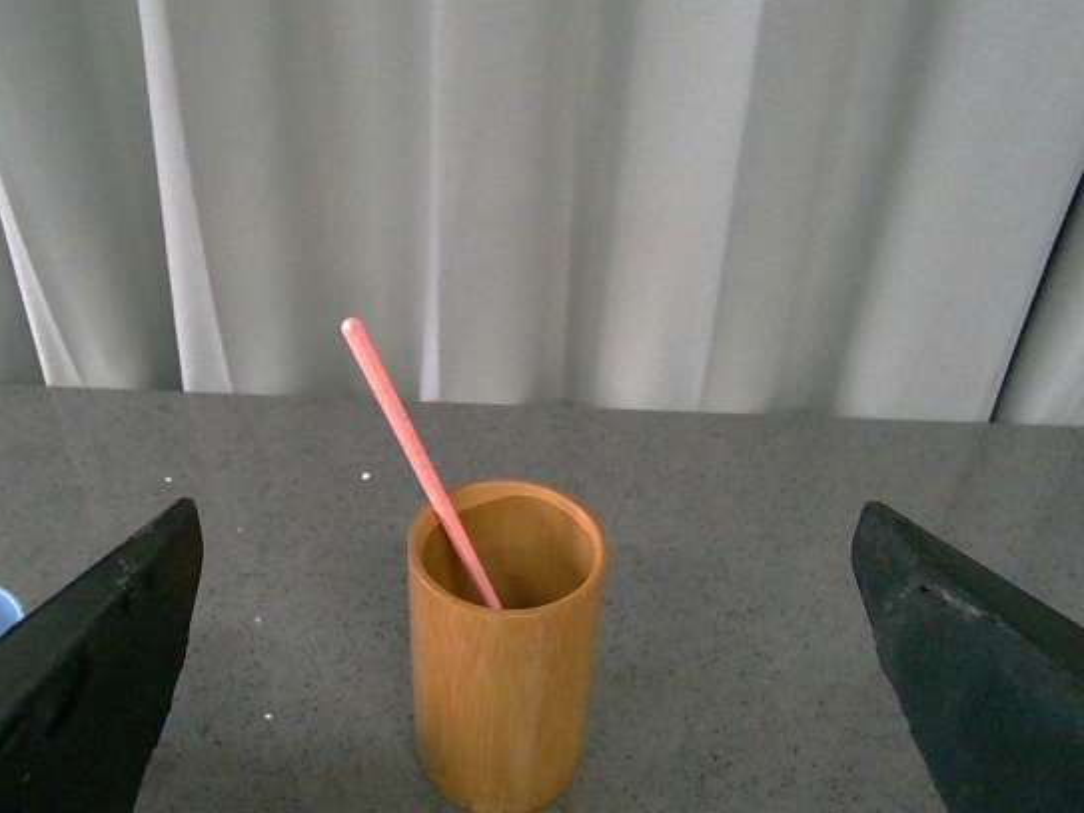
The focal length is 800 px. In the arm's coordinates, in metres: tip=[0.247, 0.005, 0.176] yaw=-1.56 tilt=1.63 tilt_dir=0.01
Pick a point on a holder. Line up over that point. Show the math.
Holder: pixel (504, 656)
Where the gripper would land: below the picture
Gap right in the picture ≈ 0.008 m
Gap up in the picture ≈ 0.137 m
Picture right, in the arm's axes = (cos(yaw), sin(yaw)) = (cos(-1.56), sin(-1.56)) = (0.011, -1.000)
Picture up, in the arm's axes = (-sin(yaw), cos(yaw)) = (1.000, 0.011)
Move = gap right × picture right + gap up × picture up = 0.008 × (0.011, -1.000) + 0.137 × (1.000, 0.011) = (0.137, -0.006) m
New position = tip + move = (0.247, 0.005) + (0.137, -0.006) = (0.384, -0.001) m
Distance to move = √(0.137² + (-0.006)²) = 0.137 m
Lined up already (within 0.02 m)? 0.137 ≥ 0.02, so no
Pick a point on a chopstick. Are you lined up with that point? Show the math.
Chopstick: pixel (418, 456)
Where the gripper would land: below the picture
Gap right in the picture ≈ -0.025 m
Gap up in the picture ≈ 0.197 m
Picture right, in the arm's axes = (cos(yaw), sin(yaw)) = (cos(-1.56), sin(-1.56)) = (0.011, -1.000)
Picture up, in the arm's axes = (-sin(yaw), cos(yaw)) = (1.000, 0.011)
Move = gap right × picture right + gap up × picture up = -0.025 × (0.011, -1.000) + 0.197 × (1.000, 0.011) = (0.197, 0.027) m
New position = tip + move = (0.247, 0.005) + (0.197, 0.027) = (0.444, 0.032) m
Distance to move = √(0.197² + 0.027²) = 0.199 m
Lined up (within 0.02 m)? 0.199 ≥ 0.02, so no
